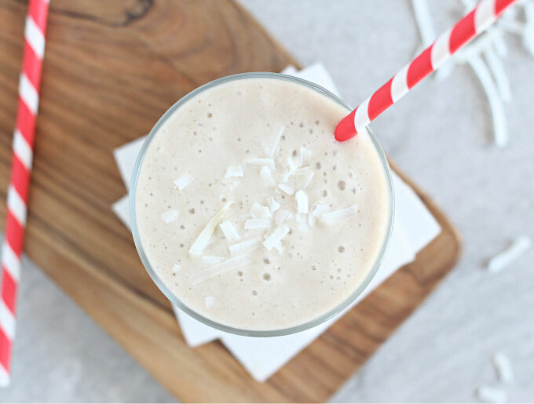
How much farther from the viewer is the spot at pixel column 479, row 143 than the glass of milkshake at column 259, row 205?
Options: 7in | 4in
4in

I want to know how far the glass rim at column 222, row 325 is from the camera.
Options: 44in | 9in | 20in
9in

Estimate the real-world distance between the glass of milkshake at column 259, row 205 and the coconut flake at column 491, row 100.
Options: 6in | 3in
6in

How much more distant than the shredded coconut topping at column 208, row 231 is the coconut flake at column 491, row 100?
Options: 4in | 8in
4in

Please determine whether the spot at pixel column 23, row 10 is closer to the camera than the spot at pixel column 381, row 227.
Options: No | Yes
No

